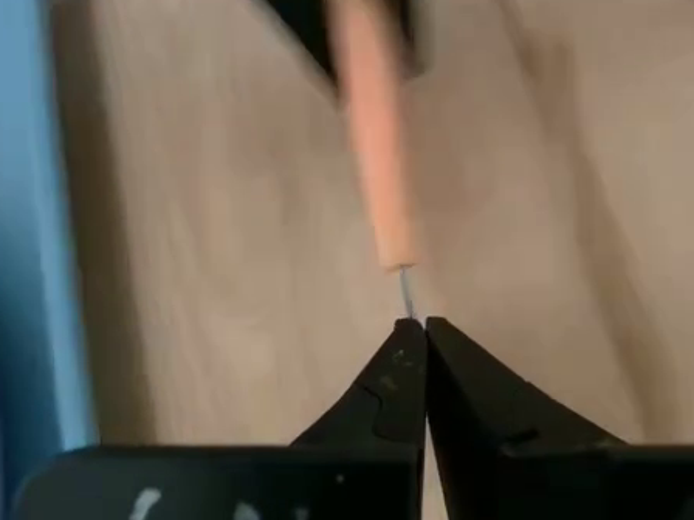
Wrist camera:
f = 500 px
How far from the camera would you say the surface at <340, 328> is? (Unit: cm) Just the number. 15.1
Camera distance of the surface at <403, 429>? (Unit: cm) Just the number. 6.1
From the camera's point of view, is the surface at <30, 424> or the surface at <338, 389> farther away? surface at <30, 424>
